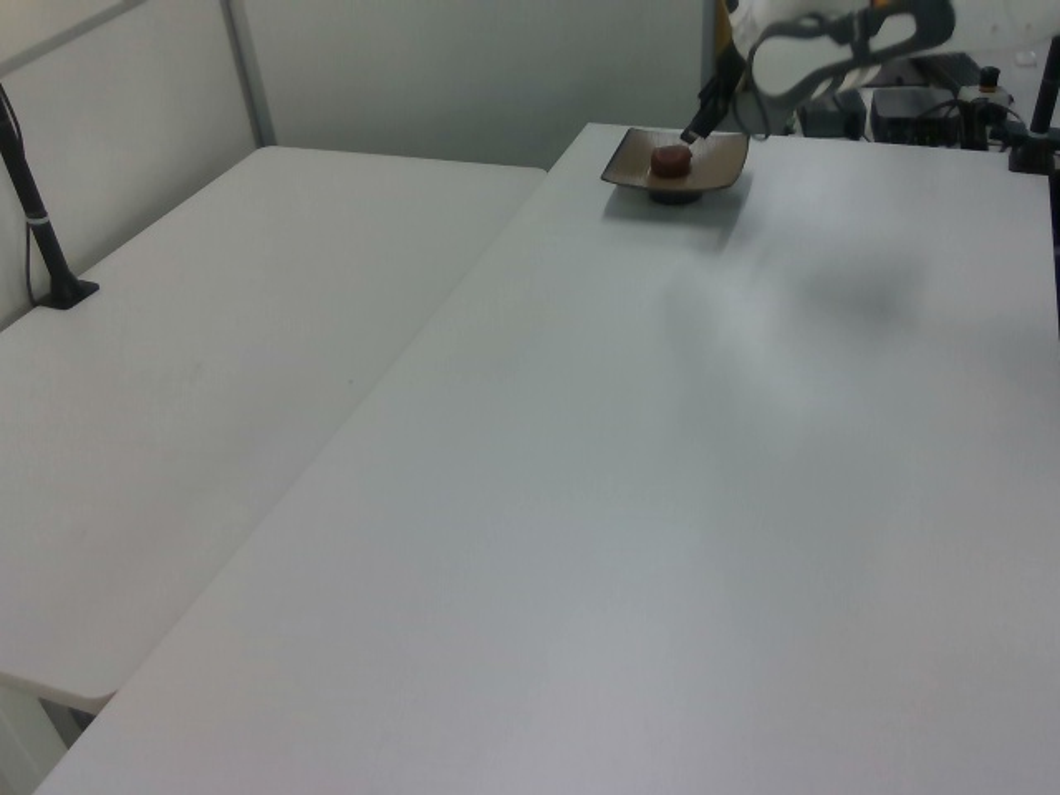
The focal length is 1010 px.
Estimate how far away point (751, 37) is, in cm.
132.2
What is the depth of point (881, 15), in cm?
109.8
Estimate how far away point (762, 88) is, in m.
1.229
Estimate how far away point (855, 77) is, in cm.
124.0
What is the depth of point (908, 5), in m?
1.076
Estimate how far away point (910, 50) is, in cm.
109.3
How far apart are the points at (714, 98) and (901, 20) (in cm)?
36.6
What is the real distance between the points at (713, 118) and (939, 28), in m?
0.396
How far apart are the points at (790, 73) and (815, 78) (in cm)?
3.0
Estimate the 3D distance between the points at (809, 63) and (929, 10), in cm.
14.8
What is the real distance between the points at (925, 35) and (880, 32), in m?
0.049
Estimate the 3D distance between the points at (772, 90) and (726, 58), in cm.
18.9
